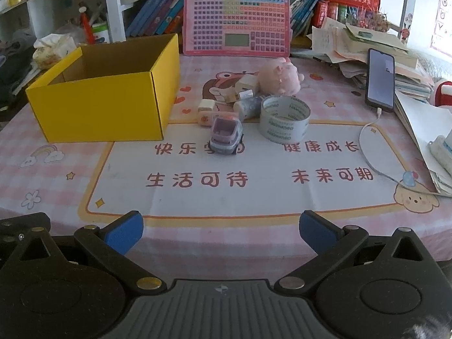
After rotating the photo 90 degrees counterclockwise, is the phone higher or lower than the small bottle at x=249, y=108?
higher
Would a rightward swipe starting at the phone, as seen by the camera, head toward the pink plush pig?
no
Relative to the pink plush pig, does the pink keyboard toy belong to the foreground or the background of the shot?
the background
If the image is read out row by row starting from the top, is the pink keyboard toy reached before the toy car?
yes
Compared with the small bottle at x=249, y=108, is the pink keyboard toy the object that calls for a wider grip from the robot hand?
yes
